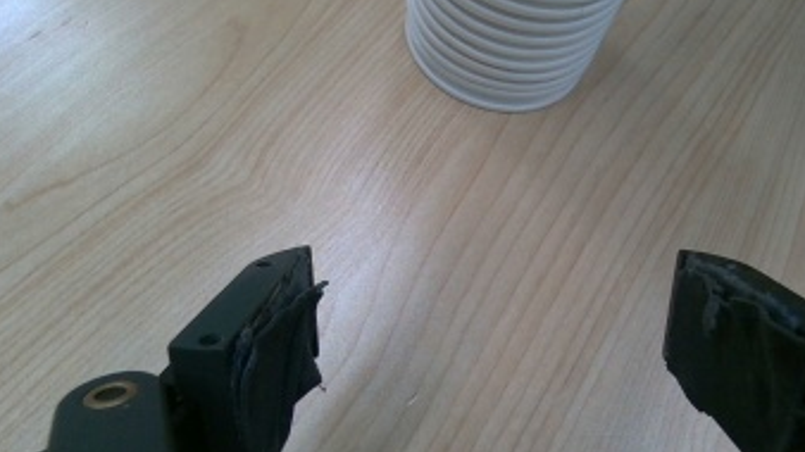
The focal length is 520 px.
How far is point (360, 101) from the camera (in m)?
0.183
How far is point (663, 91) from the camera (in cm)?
20.6
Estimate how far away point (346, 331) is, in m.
0.153
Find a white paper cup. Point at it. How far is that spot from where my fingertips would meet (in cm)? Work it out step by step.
Where the fingertips would meet: pixel (486, 283), depth: about 11.2 cm
White paper cup: pixel (506, 41), depth: about 16.1 cm
Forward = object depth - fingertip depth = 16.1 - 11.2 = 4.9 cm
Right of the fingertips: about 1.1 cm
Down from the fingertips: about -7.5 cm
Distance = sqrt(forward^2 + right^2 + down^2) = sqrt(4.9^2 + 1.1^2 + (-7.5)^2) = 9.0 cm
